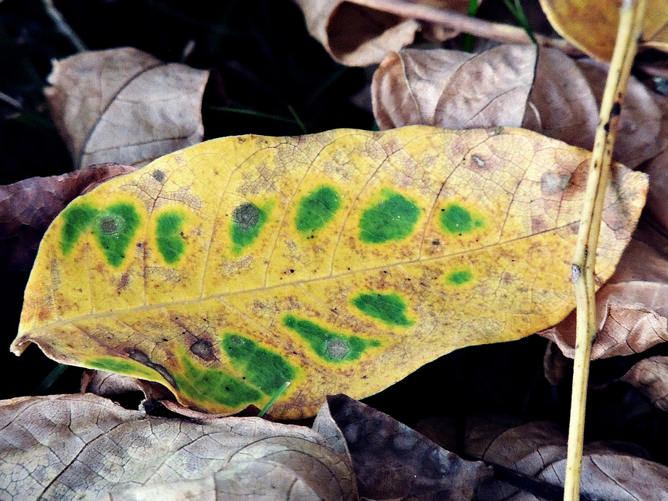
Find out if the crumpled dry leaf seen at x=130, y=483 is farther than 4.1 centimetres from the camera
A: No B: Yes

B

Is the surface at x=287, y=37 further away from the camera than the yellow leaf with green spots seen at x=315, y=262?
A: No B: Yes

B

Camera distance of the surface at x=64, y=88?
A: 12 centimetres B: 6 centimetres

A

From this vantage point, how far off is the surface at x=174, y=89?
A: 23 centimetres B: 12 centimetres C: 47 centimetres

B

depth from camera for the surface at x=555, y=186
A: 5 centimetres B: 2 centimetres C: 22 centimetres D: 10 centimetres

D

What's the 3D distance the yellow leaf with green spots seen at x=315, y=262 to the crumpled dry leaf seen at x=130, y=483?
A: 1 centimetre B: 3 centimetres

B

